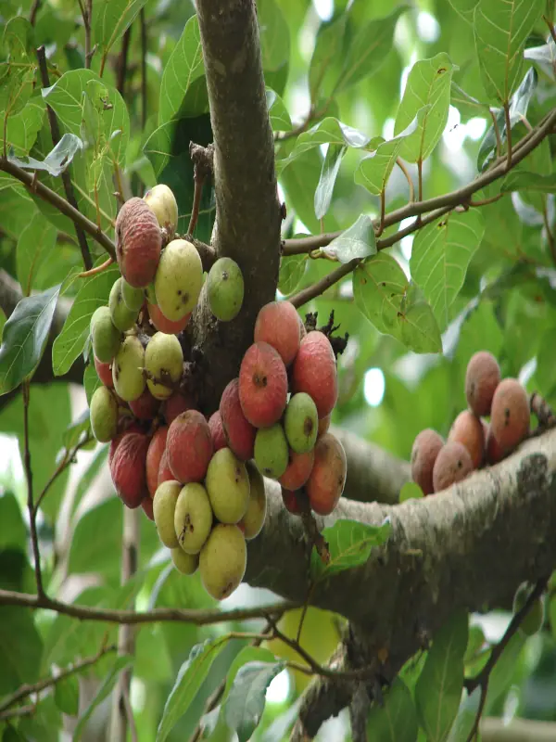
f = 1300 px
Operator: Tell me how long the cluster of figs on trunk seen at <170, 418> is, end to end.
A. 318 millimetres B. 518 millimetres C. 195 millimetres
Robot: C
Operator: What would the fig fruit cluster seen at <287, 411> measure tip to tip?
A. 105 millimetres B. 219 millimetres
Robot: A
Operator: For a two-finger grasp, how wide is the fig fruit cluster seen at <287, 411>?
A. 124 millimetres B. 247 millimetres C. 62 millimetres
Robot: C
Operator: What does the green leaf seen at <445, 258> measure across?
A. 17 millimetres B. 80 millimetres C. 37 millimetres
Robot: C
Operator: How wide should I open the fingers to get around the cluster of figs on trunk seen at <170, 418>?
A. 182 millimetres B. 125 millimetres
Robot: B
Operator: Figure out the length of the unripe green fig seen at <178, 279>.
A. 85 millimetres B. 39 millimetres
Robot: B
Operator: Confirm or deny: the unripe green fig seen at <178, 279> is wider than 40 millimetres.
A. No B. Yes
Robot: A
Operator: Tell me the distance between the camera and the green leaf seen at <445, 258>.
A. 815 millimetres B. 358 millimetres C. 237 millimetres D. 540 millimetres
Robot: A
